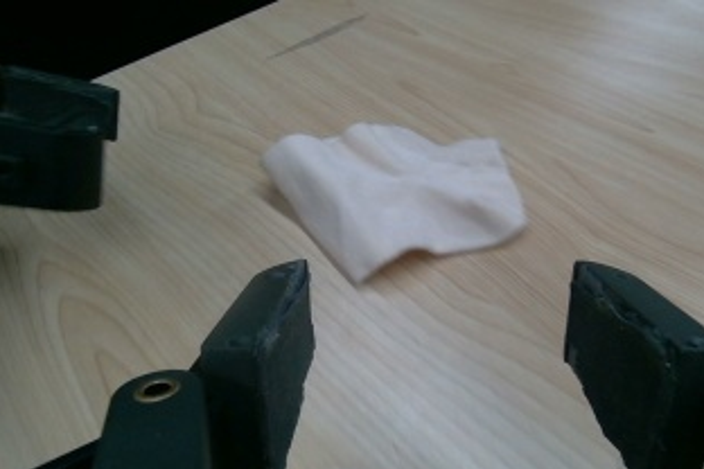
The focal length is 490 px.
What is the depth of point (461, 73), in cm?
31.7
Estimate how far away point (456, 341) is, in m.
0.196
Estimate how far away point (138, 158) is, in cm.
27.7
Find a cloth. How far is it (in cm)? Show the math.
Pixel: (389, 195)
Endpoints: (299, 215), (504, 160)
Size in the image = sqrt((504 - 299)**2 + (215 - 160)**2) = 212 px
True size ~ 10.7 cm
Depth = focal length * true size / size in the image = 490 * 10.7 / 212 = 24.7 cm
